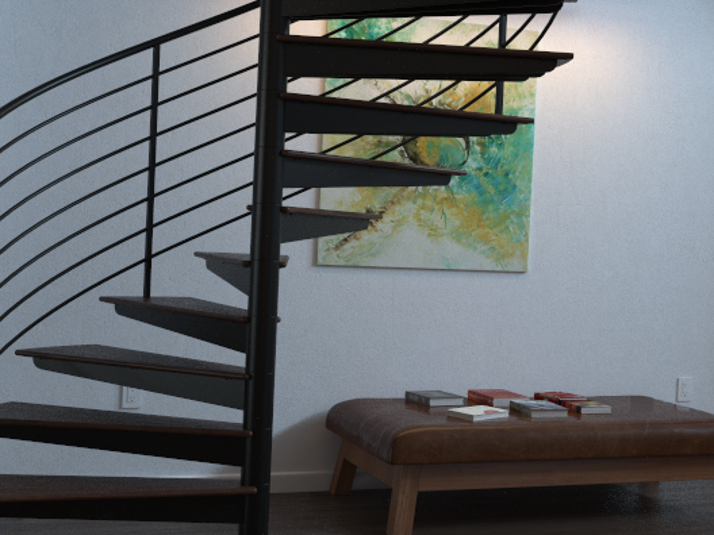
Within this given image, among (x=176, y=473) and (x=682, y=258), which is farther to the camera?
(x=682, y=258)

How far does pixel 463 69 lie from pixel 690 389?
9.83ft

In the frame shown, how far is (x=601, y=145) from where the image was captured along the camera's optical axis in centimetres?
606

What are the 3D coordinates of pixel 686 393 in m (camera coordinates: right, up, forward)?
(1.75, -0.67, 6.28)

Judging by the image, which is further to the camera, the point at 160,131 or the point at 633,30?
the point at 633,30

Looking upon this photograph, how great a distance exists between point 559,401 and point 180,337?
1.76 meters

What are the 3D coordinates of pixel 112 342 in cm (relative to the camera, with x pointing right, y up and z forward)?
(-106, -33, 534)

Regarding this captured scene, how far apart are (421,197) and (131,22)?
1.55m

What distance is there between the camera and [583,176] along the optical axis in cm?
604

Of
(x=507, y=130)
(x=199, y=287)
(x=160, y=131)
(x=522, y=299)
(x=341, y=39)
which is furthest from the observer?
(x=522, y=299)

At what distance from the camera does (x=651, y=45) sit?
6.13m

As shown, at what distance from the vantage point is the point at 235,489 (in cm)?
396

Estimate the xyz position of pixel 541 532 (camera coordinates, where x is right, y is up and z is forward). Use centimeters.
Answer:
(77, -111, 498)

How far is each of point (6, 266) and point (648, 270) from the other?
316 cm

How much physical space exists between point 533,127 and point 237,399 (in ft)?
8.35

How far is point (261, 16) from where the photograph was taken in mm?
3969

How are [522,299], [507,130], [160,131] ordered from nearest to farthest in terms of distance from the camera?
[507,130] → [160,131] → [522,299]

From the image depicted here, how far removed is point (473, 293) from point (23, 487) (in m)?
2.63

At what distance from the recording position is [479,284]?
5.88m

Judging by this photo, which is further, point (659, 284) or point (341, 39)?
point (659, 284)

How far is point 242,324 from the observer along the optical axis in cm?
406

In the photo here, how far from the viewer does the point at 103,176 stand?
5.30 m

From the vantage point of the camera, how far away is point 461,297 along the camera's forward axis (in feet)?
19.2
